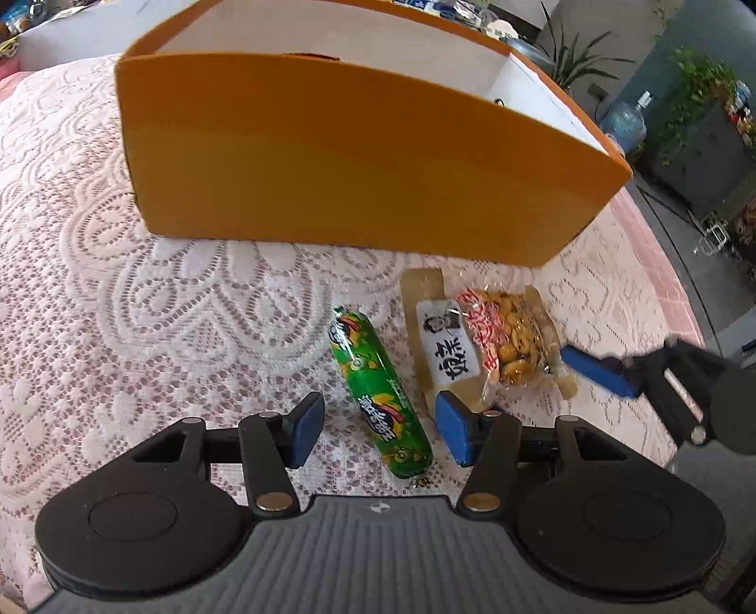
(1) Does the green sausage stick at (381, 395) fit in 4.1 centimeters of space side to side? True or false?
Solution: true
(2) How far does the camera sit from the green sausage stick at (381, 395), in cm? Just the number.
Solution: 15.6
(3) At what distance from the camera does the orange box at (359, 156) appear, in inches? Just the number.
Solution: 6.1
